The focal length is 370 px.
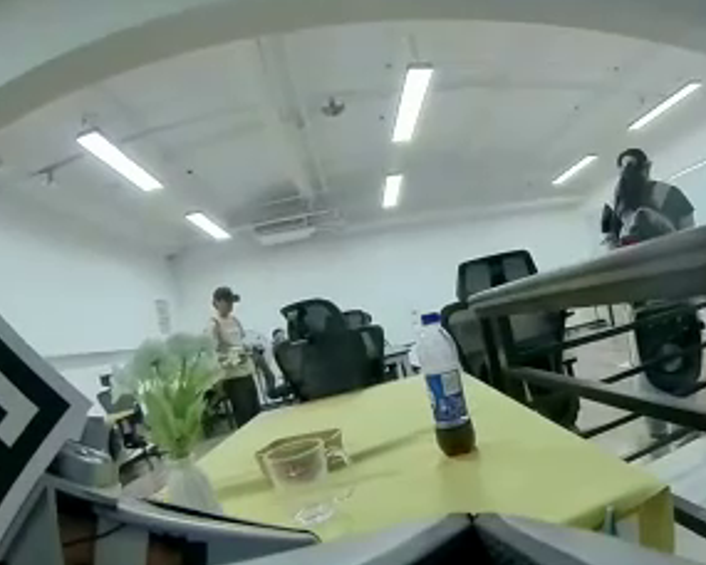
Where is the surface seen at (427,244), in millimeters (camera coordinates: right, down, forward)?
(1048, -569, 5368)

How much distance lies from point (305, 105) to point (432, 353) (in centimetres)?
398.0

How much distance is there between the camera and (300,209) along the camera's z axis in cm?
581.1

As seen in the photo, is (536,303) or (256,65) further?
(256,65)

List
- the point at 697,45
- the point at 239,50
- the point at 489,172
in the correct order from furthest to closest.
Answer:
the point at 489,172, the point at 239,50, the point at 697,45

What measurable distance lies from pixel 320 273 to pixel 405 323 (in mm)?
1429

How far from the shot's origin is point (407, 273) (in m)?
5.339

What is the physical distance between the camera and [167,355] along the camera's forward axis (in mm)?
514

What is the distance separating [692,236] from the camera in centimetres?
29.6

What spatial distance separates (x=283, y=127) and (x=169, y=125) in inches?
46.91

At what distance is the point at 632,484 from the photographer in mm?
286

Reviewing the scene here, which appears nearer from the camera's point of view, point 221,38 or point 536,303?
point 536,303

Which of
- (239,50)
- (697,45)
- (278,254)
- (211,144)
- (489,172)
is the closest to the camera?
(697,45)

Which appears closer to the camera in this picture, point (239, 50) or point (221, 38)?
point (221, 38)

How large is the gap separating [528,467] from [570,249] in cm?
540.7

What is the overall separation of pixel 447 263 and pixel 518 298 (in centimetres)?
455.7

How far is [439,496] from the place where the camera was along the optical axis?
1.376ft

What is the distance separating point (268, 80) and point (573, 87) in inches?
123.92

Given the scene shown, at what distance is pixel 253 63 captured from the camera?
3.263 metres

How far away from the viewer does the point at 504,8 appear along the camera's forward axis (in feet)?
4.389

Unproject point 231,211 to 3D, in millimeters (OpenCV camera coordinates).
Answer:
(-1887, -1090, 6014)

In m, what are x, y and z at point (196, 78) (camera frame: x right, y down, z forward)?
(-1.470, -1.822, 3.317)

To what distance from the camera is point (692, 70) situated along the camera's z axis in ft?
9.051
